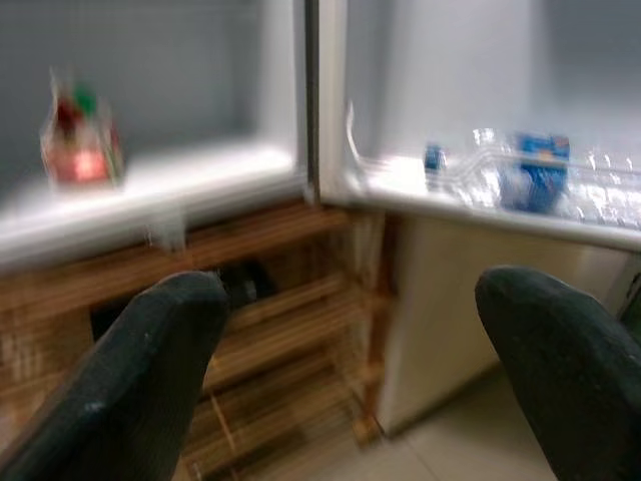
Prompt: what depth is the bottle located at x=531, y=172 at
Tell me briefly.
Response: Roughly 321 mm.

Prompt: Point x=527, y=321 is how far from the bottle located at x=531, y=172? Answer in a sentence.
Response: The distance is about 278 mm.

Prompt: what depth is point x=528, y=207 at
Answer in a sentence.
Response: I'd estimate 326 mm.

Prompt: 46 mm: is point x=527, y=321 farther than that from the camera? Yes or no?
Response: Yes.

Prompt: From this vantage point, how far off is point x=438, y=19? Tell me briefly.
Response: Depth: 337 mm.

